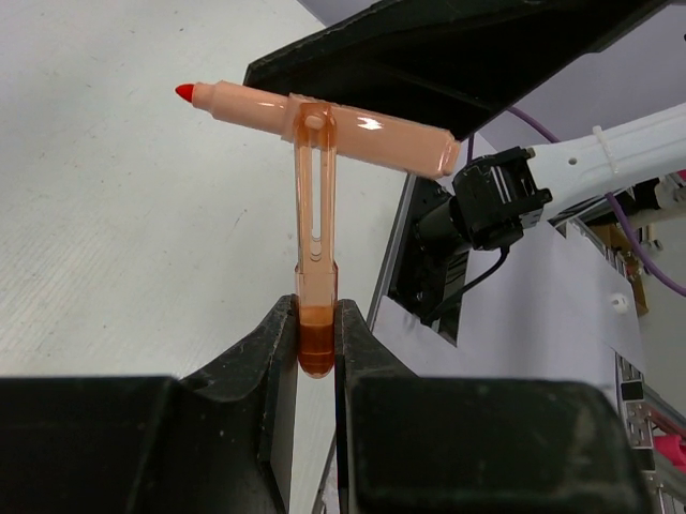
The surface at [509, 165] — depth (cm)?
39.9cm or so.

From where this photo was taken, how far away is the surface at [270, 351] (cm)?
Somewhere near 9.4cm.

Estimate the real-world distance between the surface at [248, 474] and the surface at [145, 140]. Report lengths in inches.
Somewhere around 13.6in.

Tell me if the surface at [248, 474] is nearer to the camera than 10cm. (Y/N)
Y.

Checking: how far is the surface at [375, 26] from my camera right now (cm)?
Close to 10.7cm.

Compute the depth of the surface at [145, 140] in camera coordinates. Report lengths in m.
Its depth is about 0.350m.

